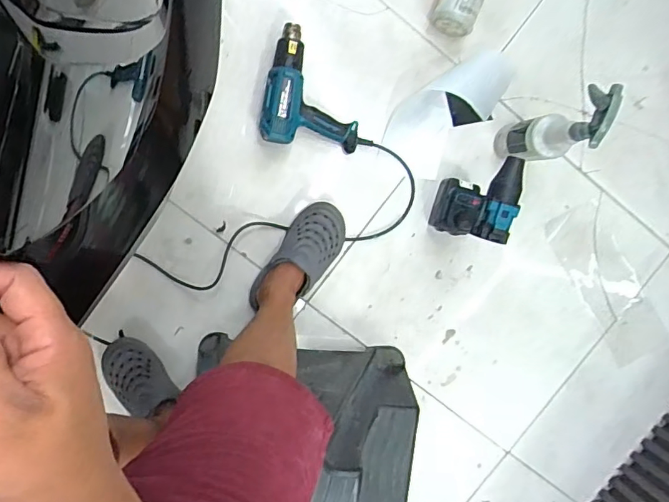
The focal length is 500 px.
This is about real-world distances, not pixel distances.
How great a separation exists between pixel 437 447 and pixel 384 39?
0.907m

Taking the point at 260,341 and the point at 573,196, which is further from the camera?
the point at 573,196

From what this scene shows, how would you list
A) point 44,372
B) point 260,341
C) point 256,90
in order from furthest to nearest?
point 256,90
point 260,341
point 44,372

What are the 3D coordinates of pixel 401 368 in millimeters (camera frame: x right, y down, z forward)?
(146, 260, 1116)

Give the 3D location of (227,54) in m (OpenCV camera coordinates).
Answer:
(-0.220, -0.404, 1.008)

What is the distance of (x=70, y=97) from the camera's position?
0.370 m

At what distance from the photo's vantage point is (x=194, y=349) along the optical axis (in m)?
1.052

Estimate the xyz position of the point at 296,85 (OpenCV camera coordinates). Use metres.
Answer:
(-0.077, -0.329, 0.989)

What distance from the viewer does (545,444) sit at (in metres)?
1.217

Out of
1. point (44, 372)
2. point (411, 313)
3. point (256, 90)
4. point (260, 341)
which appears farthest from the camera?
point (411, 313)

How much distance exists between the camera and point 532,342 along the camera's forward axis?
1.217 metres

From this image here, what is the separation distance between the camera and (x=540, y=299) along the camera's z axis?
3.990ft

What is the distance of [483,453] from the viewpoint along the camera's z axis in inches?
45.53

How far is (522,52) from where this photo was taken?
3.720ft

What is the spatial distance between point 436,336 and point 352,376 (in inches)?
11.23

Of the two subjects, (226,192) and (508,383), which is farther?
(508,383)

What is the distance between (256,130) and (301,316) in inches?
16.17

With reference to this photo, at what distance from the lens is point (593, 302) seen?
4.111 feet

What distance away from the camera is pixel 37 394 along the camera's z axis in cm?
19.6

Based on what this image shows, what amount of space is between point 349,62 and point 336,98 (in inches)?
3.28

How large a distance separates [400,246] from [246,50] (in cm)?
52.5

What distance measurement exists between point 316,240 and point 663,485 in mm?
829

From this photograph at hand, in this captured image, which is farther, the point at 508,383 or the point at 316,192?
the point at 508,383
